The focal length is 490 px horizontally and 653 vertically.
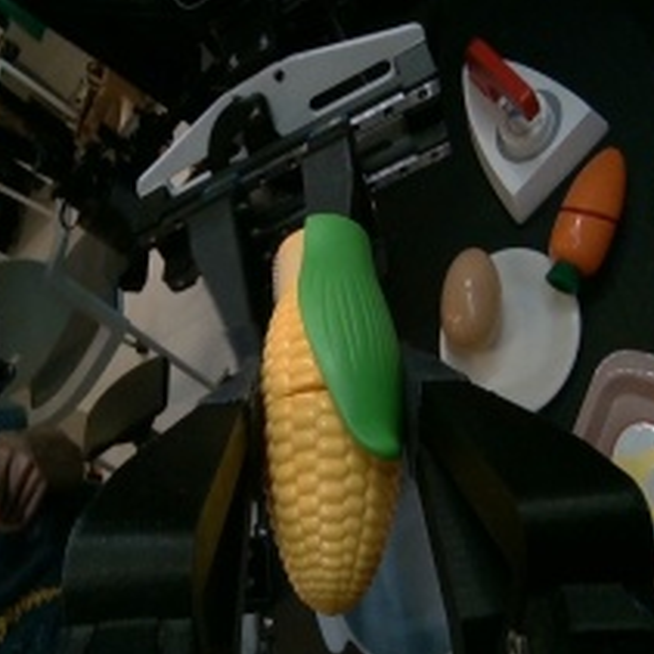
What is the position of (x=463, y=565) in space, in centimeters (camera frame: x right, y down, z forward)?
(3.0, 4.0, 10.9)

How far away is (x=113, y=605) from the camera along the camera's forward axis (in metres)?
0.070

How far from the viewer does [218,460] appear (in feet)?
0.292

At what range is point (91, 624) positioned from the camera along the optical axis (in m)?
0.070

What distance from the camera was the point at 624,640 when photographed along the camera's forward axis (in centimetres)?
7.0

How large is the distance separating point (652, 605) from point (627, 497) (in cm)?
1.2

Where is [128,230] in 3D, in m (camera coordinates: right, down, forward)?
(-0.229, -0.083, 0.548)

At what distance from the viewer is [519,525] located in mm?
75

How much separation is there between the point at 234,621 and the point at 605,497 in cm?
7.3

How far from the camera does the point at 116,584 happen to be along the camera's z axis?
70 mm

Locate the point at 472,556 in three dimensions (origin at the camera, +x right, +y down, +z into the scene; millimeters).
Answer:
(32, 38, 110)

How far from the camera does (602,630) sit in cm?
7.0

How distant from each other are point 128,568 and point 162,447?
2.5cm

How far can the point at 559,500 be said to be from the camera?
0.076 m

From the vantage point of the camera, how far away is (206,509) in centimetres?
7.7
